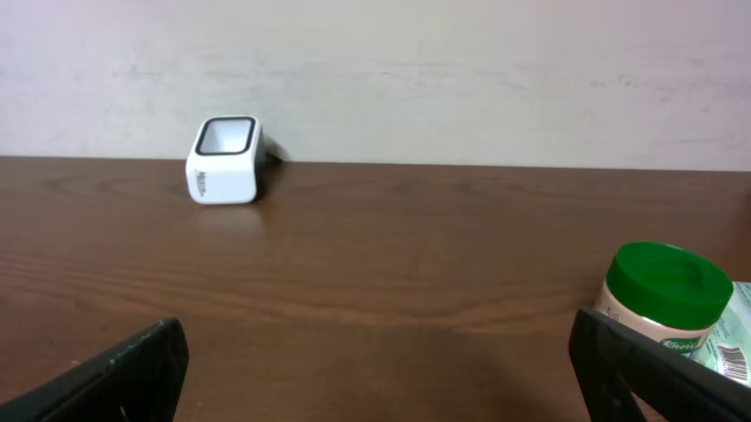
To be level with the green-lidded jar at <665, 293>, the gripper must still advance 12.2 centimetres.
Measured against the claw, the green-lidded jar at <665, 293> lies right.
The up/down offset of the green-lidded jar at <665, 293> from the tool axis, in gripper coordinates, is 7.4 centimetres down.
